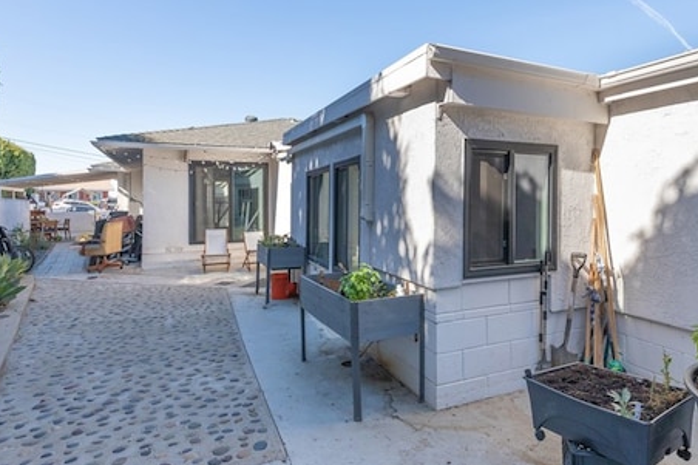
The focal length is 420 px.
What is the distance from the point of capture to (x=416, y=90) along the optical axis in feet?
12.0

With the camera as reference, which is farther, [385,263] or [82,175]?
[82,175]

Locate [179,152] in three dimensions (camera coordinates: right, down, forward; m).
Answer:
(-4.00, -1.98, 10.70)

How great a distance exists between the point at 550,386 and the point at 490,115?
2216 millimetres

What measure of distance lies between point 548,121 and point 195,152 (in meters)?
8.95

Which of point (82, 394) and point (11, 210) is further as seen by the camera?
point (11, 210)

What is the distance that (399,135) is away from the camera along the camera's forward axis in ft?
13.0

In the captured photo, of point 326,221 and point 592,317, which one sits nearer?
point 592,317

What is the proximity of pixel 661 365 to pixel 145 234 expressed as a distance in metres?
10.6

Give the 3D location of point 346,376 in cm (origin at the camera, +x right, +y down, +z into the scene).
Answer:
(1, 143, 433)

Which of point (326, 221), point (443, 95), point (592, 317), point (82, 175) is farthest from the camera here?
point (82, 175)

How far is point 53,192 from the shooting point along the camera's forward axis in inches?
1857

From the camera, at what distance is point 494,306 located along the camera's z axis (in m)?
3.66

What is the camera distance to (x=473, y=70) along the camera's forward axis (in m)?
3.24

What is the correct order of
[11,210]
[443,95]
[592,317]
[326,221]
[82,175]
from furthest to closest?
[82,175]
[11,210]
[326,221]
[592,317]
[443,95]

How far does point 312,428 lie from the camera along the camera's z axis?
334cm

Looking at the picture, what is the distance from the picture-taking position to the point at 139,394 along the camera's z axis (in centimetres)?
410

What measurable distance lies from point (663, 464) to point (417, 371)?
6.23 feet

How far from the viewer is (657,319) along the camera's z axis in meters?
3.45

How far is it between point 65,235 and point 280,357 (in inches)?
697

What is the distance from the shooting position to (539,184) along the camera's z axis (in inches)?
150

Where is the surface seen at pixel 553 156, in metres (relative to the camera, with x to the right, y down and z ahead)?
(1.98, -0.73, 3.78)

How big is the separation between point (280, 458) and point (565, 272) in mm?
2942
